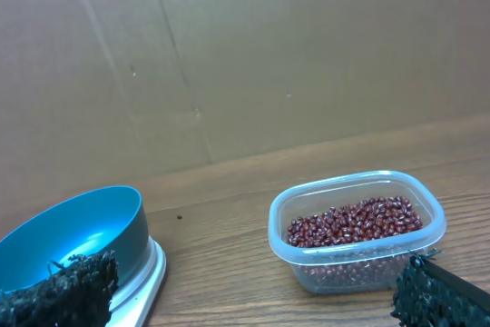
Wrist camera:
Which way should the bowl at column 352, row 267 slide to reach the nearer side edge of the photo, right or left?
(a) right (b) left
a
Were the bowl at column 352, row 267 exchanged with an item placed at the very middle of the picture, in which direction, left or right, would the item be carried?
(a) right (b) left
a
